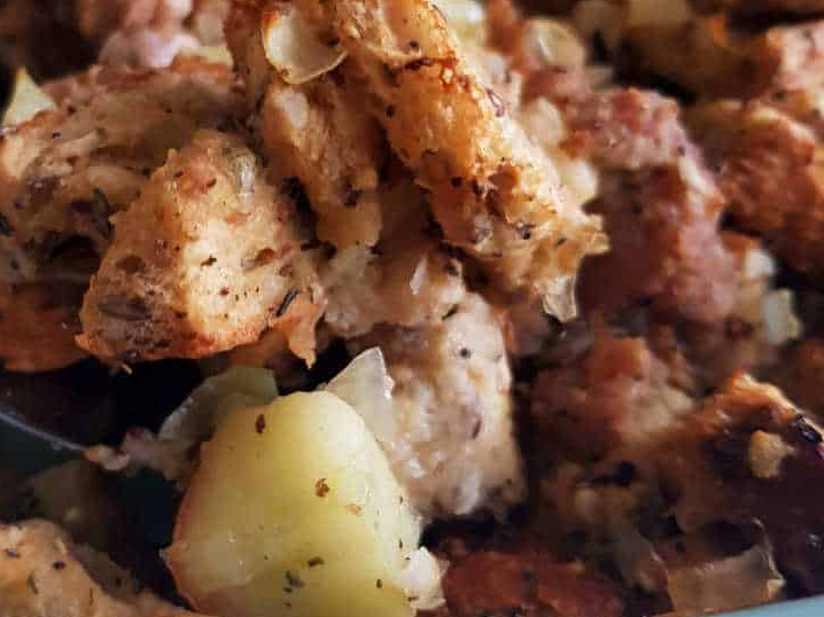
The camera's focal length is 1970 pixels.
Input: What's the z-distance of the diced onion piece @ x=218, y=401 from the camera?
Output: Roughly 18.5 cm
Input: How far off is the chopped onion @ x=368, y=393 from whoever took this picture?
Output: Roughly 18.1 cm
